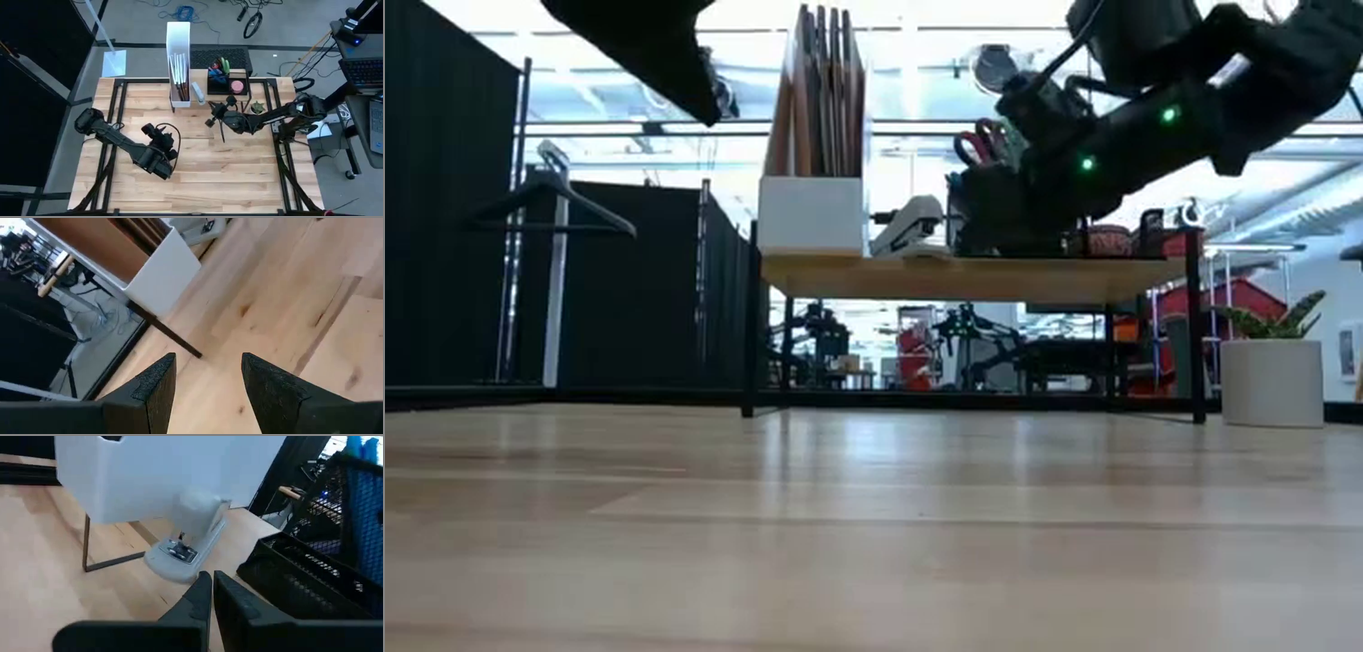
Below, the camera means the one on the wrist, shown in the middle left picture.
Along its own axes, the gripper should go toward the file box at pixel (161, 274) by 1.9 in left and 1.4 in up.
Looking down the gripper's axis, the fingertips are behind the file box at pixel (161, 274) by 5.2 in.
